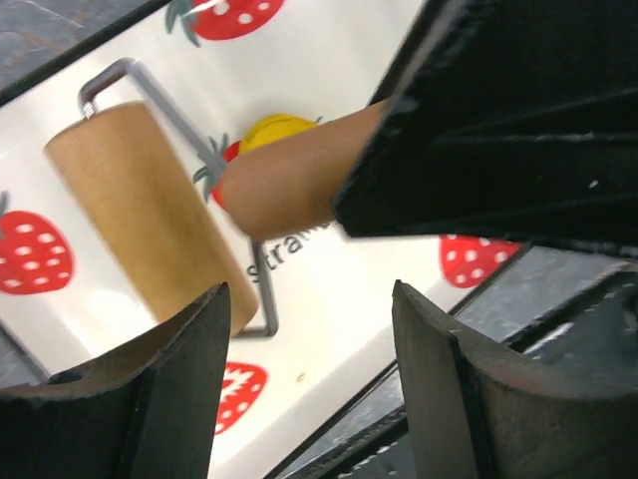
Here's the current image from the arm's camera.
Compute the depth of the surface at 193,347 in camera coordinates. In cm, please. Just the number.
10.1
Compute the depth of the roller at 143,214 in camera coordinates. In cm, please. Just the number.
14.3
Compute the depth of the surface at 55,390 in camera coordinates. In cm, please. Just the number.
6.0
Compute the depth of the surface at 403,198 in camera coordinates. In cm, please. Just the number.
9.5
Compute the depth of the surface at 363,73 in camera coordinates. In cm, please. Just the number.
29.0
